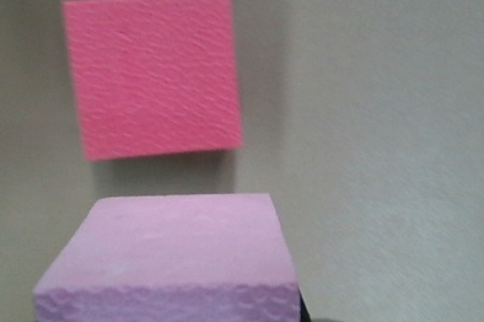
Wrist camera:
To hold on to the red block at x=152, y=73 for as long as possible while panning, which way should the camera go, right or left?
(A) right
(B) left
B
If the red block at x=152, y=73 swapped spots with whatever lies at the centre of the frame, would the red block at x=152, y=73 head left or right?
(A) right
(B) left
A
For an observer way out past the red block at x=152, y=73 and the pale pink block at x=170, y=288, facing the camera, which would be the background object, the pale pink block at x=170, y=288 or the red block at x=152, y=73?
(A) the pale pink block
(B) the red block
A
